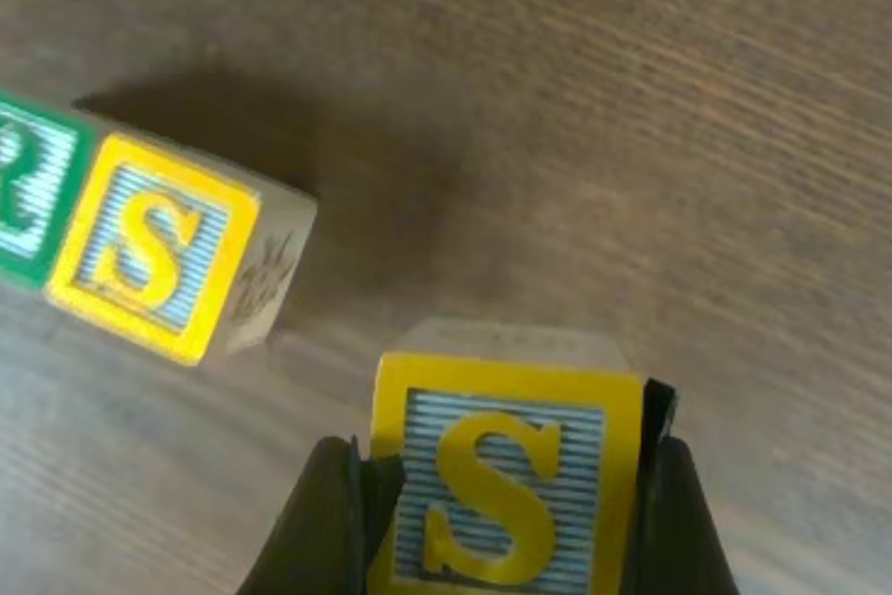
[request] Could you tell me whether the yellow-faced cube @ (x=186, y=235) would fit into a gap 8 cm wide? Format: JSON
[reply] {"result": true}
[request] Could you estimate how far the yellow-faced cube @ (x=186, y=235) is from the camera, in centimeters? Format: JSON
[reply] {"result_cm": 13}
